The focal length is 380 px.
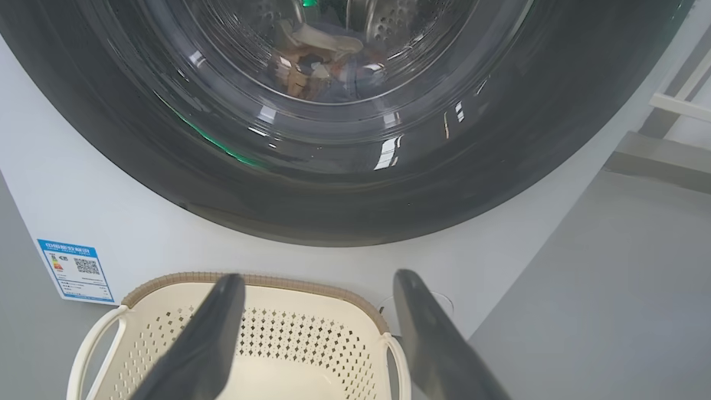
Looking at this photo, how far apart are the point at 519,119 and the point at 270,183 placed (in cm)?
20.7

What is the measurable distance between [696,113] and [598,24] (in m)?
1.390

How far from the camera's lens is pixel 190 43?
11.75 inches

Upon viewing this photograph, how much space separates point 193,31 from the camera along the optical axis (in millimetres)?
302

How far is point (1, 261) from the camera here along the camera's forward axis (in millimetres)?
483

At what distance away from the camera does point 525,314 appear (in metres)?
0.641

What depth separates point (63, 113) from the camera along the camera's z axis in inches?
10.54

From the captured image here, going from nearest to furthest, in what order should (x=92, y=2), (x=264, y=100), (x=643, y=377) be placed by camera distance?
1. (x=92, y=2)
2. (x=264, y=100)
3. (x=643, y=377)

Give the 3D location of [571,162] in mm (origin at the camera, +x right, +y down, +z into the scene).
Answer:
(203, -35, 358)

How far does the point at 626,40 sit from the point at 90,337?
472 mm

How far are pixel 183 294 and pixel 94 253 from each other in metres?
0.117

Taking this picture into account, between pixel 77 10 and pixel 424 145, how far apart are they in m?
0.273

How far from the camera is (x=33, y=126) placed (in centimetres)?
30.1

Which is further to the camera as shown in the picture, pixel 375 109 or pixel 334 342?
pixel 334 342

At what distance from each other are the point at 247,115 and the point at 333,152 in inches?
3.23

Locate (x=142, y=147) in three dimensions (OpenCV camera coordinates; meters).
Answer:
(-0.171, -0.042, 0.288)

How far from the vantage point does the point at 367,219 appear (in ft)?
1.111

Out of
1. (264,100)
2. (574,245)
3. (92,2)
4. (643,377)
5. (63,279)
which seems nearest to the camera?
(92,2)

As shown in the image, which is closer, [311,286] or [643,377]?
[311,286]

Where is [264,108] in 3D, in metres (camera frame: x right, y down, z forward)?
(-0.082, -0.083, 0.336)

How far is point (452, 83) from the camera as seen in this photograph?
0.320m

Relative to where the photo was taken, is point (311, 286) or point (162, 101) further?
point (311, 286)

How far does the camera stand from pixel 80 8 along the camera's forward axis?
238mm
